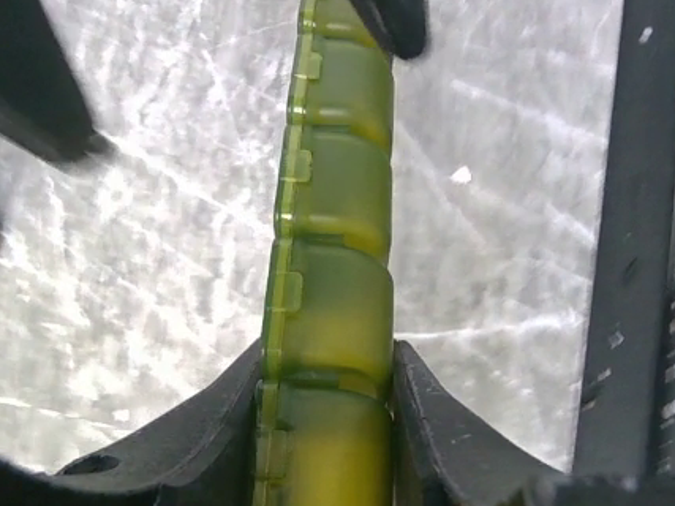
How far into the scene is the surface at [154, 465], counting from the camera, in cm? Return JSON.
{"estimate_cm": 7.4}
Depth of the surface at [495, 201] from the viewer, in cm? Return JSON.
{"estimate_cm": 32.5}
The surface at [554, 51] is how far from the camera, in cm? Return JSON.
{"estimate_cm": 33.6}
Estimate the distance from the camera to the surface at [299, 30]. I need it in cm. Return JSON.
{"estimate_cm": 15.3}
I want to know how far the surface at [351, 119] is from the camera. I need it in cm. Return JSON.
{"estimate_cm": 14.0}
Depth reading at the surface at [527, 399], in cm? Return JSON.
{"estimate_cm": 29.1}
